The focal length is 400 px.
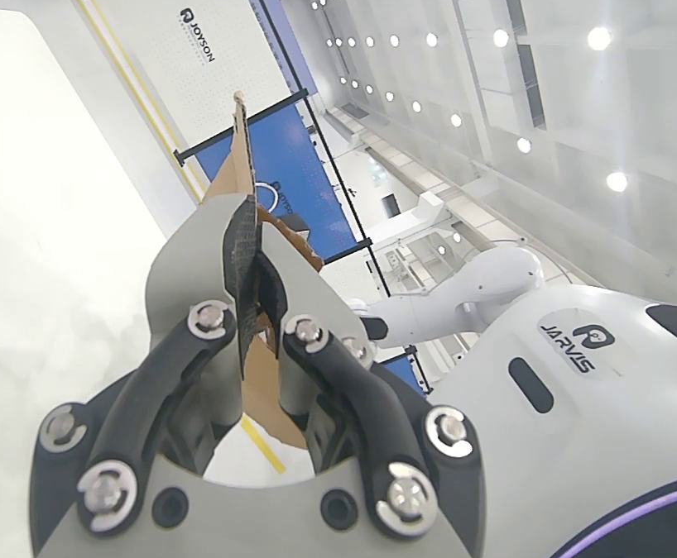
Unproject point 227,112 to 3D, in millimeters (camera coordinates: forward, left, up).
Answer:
(2917, 860, 1311)

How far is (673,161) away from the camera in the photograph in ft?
13.53

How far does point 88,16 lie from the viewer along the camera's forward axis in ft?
7.48

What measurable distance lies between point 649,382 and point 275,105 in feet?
9.87

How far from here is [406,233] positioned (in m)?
6.62

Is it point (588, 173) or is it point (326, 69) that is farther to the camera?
point (326, 69)

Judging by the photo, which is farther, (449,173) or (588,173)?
(449,173)

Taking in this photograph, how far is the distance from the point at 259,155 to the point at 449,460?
131.37 inches

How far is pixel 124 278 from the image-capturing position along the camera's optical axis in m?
0.56

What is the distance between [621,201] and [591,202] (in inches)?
16.63

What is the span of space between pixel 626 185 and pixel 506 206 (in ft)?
5.98

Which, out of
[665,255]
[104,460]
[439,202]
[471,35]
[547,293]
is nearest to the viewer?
[104,460]

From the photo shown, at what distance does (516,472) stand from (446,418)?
16.65 inches

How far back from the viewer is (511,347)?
1.668ft

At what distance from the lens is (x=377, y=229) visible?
6666 millimetres

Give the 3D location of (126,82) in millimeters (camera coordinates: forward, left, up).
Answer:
(2551, 1553, 1456)

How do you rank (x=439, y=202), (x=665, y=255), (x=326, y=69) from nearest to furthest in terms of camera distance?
(x=665, y=255) < (x=439, y=202) < (x=326, y=69)

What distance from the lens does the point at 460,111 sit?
6.39 metres

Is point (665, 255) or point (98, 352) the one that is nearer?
point (98, 352)

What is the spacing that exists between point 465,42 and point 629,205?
292.6cm

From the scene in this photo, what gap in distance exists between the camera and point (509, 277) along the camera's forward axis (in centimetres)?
65.9

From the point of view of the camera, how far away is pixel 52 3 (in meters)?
1.83

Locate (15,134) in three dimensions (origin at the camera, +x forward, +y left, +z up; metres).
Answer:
(0.408, 0.403, 0.178)
